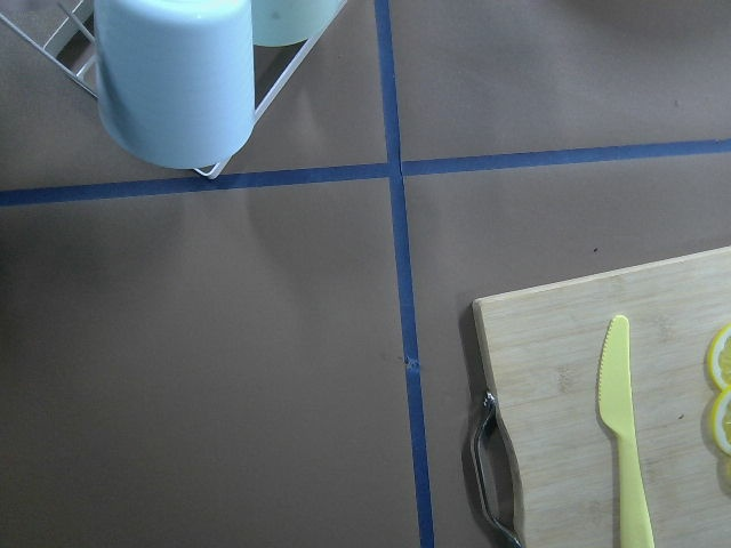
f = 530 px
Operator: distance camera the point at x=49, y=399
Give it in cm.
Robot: approximately 34.5 centimetres
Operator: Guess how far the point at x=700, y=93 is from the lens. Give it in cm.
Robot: approximately 37.9 centimetres
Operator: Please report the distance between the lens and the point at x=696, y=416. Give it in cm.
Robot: approximately 36.5 centimetres
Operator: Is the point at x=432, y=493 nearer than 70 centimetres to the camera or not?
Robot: yes
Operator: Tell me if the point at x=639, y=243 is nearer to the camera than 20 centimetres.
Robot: no
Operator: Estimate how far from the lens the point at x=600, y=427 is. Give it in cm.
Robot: approximately 36.1 centimetres
